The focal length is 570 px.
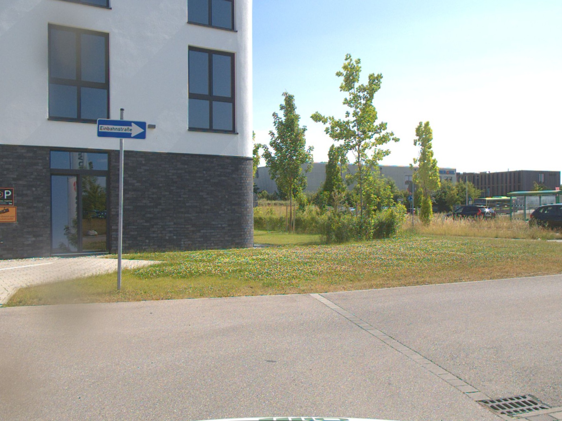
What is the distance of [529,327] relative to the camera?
6975mm

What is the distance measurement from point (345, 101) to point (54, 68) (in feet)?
35.3

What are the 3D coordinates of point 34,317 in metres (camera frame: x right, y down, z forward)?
(-3.24, 1.35, 7.43)

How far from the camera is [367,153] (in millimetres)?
22211

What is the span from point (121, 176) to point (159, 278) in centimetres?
588

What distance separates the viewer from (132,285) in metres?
10.2

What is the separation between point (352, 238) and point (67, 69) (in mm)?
10401

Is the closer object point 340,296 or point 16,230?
point 340,296

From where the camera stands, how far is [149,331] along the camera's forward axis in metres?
6.69

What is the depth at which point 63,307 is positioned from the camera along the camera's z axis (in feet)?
26.5

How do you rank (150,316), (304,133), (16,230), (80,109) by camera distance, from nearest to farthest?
1. (150,316)
2. (16,230)
3. (80,109)
4. (304,133)

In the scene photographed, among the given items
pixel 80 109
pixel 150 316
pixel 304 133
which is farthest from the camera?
pixel 304 133

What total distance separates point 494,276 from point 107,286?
7.35 meters

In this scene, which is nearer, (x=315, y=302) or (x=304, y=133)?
(x=315, y=302)

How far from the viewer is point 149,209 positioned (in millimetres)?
16890

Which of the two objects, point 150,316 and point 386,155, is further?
point 386,155

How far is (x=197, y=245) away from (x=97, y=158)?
391 centimetres

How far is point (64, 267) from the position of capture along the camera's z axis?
13203mm

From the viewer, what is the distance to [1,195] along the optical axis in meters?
14.7

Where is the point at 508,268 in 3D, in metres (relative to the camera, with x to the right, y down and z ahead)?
(4.69, 1.15, 11.75)

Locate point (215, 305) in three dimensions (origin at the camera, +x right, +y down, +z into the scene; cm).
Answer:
(-97, 134, 835)

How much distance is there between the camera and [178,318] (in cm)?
745

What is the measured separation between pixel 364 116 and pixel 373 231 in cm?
432
